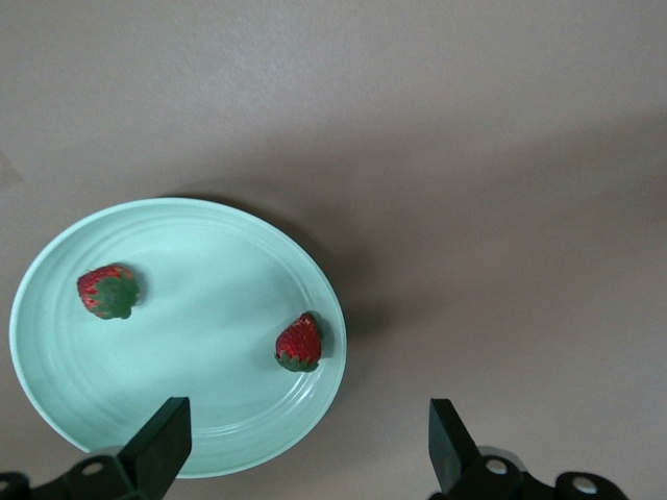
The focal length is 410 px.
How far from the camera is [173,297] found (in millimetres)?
258

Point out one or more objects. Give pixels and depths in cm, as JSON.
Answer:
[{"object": "plate", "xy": [64, 396], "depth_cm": 25.6}]

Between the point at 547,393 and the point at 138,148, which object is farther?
the point at 547,393

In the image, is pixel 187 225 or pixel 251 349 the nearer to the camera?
pixel 187 225

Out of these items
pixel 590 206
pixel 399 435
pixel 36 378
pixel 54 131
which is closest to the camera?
pixel 54 131

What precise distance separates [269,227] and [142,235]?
0.263 feet

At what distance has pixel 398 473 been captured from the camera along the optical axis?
1.095ft

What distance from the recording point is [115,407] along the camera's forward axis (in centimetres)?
27.3

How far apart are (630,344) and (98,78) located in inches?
16.33

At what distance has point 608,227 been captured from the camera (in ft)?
0.935

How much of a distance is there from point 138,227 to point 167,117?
0.066m

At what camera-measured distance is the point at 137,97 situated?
0.732ft

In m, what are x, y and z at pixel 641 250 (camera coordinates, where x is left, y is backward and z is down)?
(-0.224, -0.295, -0.003)

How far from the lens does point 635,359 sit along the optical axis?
1.073 feet

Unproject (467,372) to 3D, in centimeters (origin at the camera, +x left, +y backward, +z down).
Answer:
(-10.0, -31.0, 9.1)

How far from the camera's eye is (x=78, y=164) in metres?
0.230

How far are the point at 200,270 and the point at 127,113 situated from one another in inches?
3.91

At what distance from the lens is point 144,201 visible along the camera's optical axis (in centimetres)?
21.5
